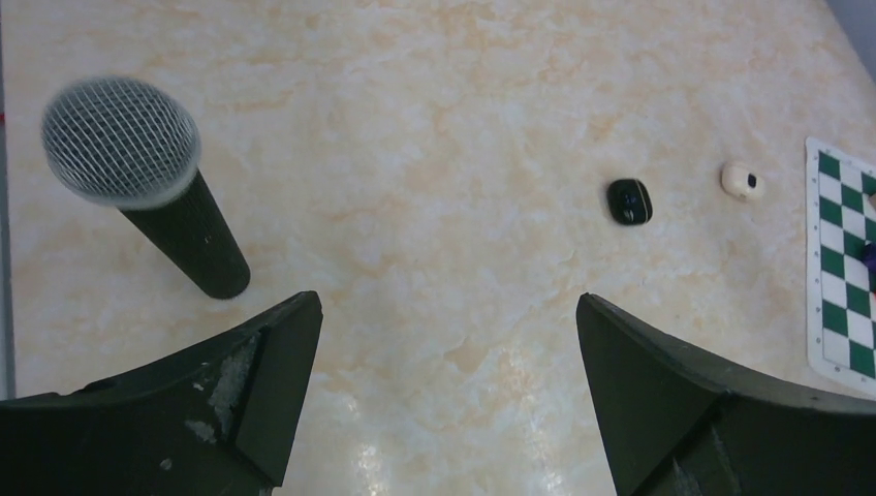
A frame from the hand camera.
**How far must the arm move sideways so the gripper is aligned with the microphone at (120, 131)?
A) right: 123 mm
B) left: 123 mm**
B

**distance from camera to the microphone?
A) 81 mm
B) 343 mm
C) 167 mm
D) 706 mm**
C

